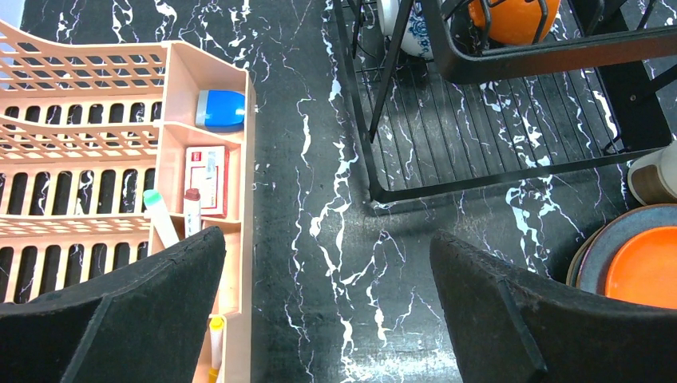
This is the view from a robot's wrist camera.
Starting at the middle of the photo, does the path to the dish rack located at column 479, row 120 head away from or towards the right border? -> towards
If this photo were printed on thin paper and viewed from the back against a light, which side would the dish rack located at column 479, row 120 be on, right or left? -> left
